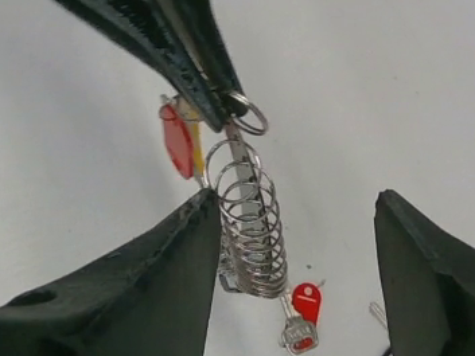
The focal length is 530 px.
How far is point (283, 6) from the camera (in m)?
0.52
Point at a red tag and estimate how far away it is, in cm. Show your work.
Position in the image: (306, 294)
Endpoints: (306, 284), (306, 320)
Size in pixels = 320 − 284 = 36 px
Physical size ≈ 2.6 cm
Depth = focal length × physical size ÷ size in pixels = 530 × 2.6 ÷ 36 = 38.3 cm
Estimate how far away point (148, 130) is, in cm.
42.4
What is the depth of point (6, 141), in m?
0.39
